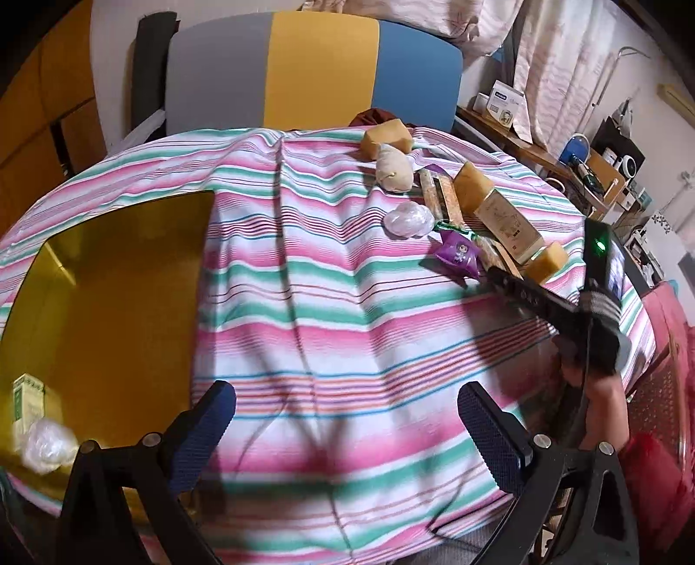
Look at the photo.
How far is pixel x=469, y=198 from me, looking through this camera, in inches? 13.4in
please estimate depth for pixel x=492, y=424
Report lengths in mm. 76mm
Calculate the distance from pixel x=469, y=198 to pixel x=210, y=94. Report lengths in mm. 896mm
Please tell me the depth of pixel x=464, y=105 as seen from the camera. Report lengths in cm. 106.2cm
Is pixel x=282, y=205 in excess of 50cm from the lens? nope
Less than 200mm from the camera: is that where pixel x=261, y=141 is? nope
